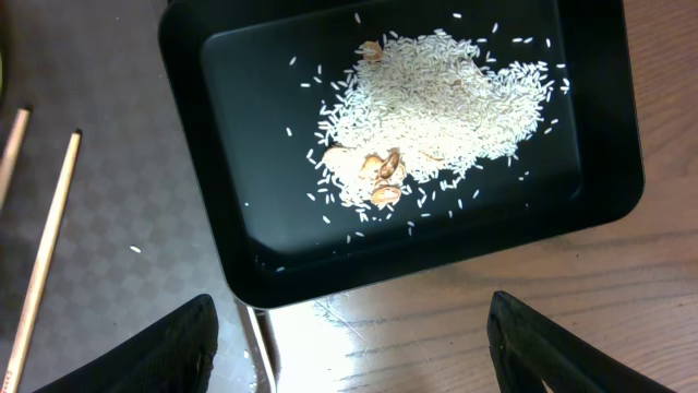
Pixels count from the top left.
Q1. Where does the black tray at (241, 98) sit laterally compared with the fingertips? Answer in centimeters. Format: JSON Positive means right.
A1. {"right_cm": -7.1}

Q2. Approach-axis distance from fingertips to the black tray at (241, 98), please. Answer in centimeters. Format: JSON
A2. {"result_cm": 17.0}

